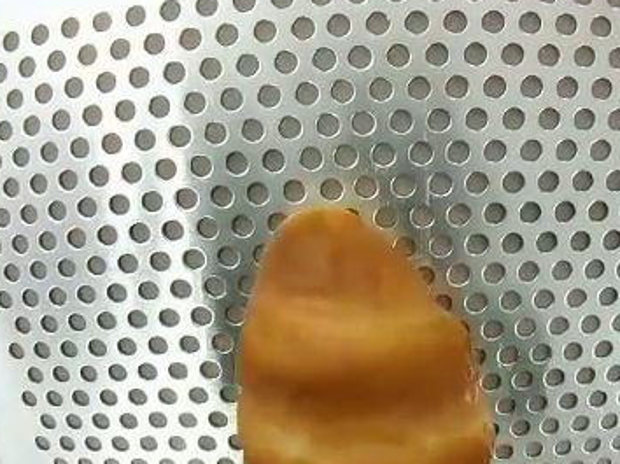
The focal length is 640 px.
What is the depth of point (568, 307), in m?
0.15
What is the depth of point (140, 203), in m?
0.14
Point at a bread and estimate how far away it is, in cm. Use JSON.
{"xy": [363, 421], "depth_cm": 10.7}
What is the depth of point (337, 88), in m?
0.13
